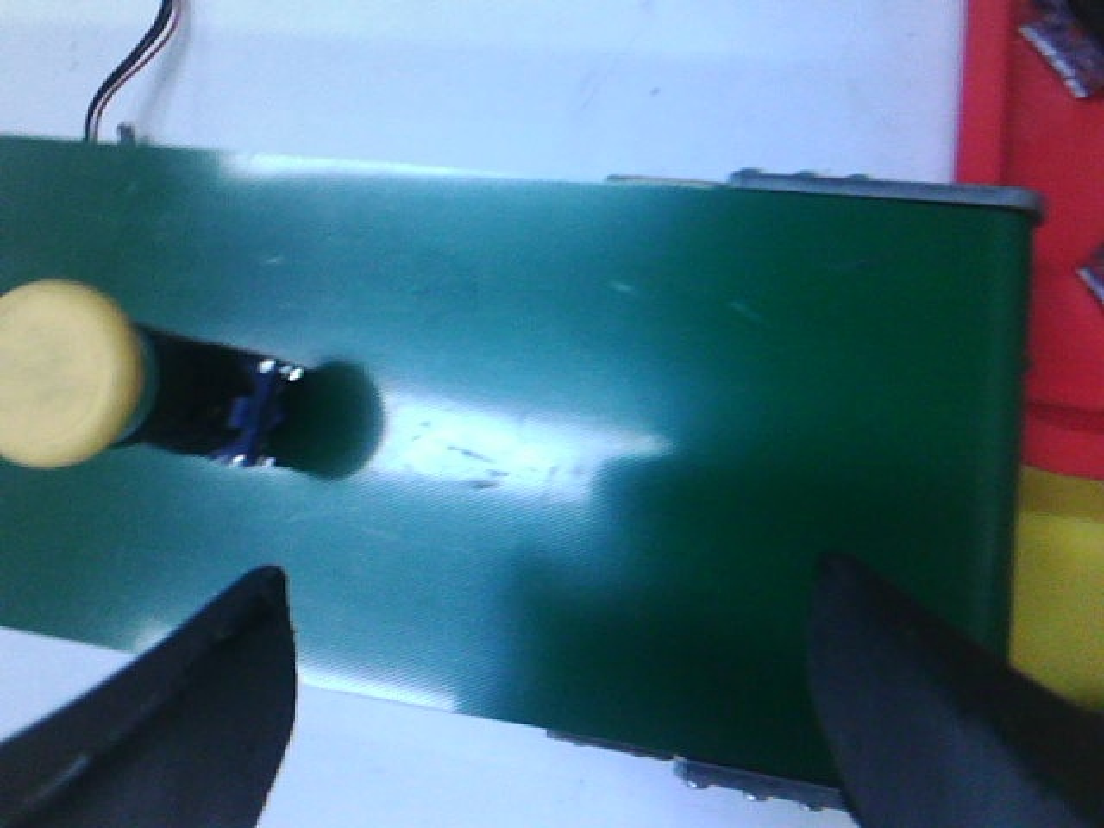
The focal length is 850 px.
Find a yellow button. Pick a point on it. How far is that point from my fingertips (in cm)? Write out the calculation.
Where the fingertips would meet: at (568, 627), depth ≈ 11.7 cm
Yellow button: at (71, 349), depth ≈ 15.9 cm
Ahead = object depth - fingertip depth = 15.9 - 11.7 = 4.2 cm
Right of the fingertips ≈ -9.1 cm
Down from the fingertips ≈ -4.0 cm
Distance = √(ahead² + right² + down²) = √(4.2² + (-9.1)² + (-4.0)²) = 10.8 cm
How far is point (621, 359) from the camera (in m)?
0.227
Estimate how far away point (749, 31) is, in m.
0.305
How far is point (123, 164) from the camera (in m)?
0.250
